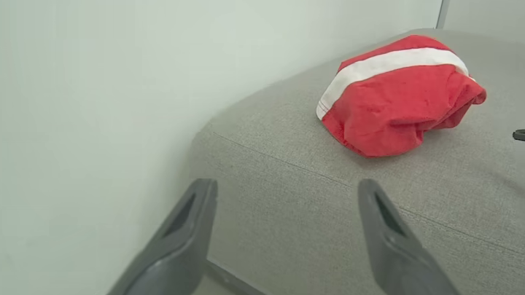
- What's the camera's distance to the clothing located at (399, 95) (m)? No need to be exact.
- 0.40 m
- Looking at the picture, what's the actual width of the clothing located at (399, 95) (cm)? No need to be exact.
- 18 cm
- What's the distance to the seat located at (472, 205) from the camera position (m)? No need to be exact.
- 0.37 m
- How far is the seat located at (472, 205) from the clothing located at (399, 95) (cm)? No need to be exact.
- 14 cm
